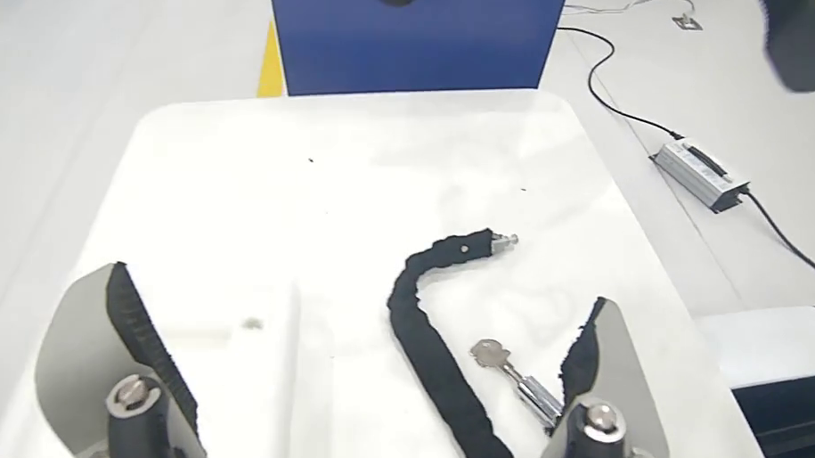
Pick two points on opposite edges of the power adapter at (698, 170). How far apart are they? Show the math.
Real size ≈ 28.7 cm
Opposite edges: (664, 143), (738, 202)
Apparent size = sqrt((738 - 664)^2 + (202 - 143)^2) = 95 px
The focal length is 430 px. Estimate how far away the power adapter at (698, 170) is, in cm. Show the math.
Distance from the camera = focal length * real size / apparent size = 430 * 28.7 / 95 = 129.9 cm
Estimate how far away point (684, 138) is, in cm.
139.1
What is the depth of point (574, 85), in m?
1.71
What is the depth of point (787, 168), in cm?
141.6
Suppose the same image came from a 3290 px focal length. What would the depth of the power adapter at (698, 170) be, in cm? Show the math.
Distance from the camera = focal length * real size / apparent size = 3290 * 28.7 / 95 = 993.9 cm
